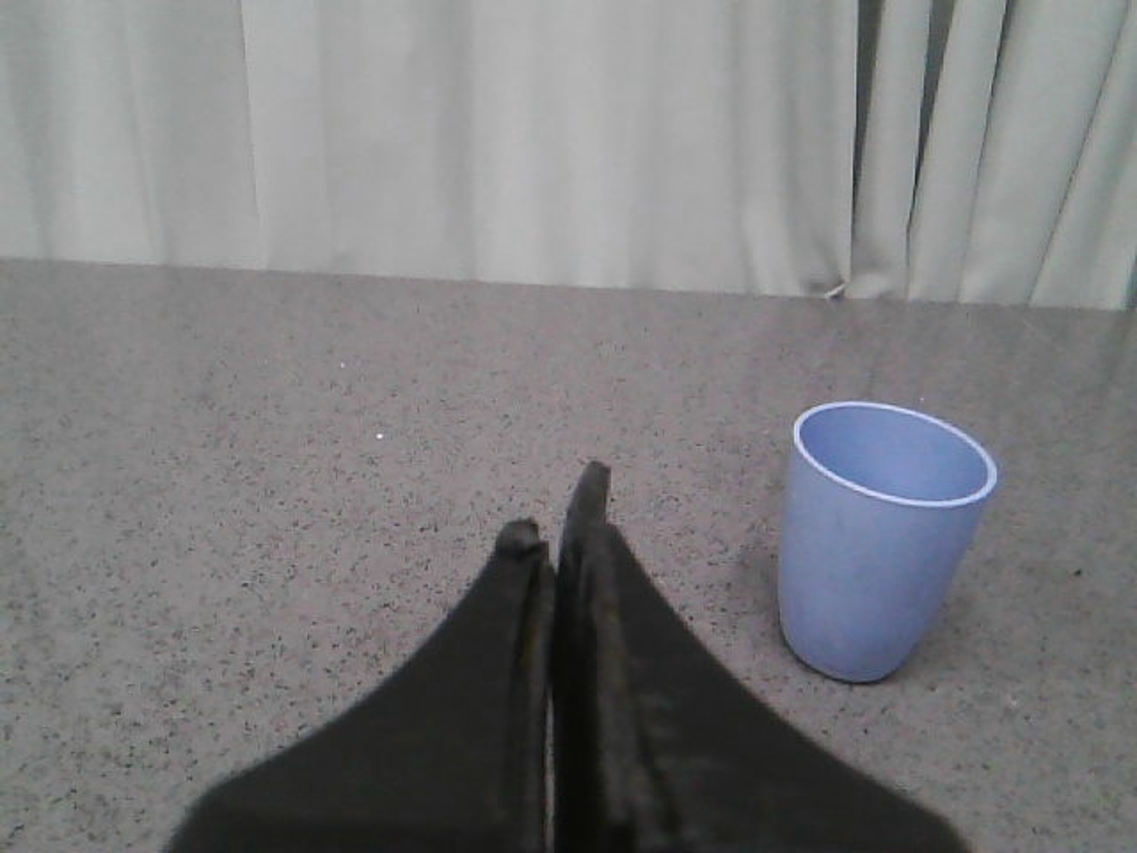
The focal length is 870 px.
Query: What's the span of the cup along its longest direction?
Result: 11.9 centimetres.
